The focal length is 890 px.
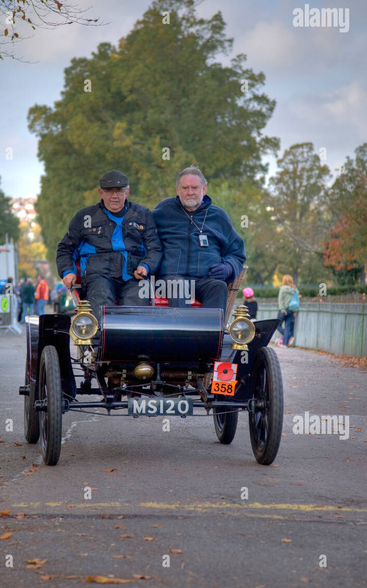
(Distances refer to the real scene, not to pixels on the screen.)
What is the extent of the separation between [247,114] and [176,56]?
535cm

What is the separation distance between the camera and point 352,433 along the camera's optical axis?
900cm

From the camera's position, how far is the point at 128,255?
7471 mm

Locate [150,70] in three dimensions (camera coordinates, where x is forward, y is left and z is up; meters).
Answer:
(49.18, 1.83, 12.31)

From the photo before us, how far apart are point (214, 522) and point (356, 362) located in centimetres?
1477

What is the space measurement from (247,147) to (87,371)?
45.2 m

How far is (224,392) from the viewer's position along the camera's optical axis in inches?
276

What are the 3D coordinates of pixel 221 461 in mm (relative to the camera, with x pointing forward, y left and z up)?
(7103, -308, -1346)

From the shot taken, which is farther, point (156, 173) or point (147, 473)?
point (156, 173)

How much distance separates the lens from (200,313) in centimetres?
682

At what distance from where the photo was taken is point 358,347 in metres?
20.8

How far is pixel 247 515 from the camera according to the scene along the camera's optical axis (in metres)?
5.21

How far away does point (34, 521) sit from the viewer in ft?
16.5

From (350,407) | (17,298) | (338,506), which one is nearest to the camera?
(338,506)

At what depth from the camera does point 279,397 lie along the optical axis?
6.58m

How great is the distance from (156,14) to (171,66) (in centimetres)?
312

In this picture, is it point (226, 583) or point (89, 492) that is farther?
point (89, 492)

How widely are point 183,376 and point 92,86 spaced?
4581 centimetres

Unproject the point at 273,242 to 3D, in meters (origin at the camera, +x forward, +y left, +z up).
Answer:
(77.41, -7.82, 4.46)

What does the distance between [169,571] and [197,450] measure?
361 centimetres

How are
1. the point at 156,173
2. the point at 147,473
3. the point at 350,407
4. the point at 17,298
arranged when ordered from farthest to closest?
the point at 156,173
the point at 17,298
the point at 350,407
the point at 147,473

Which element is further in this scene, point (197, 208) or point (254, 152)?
point (254, 152)

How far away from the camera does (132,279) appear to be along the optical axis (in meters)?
7.51
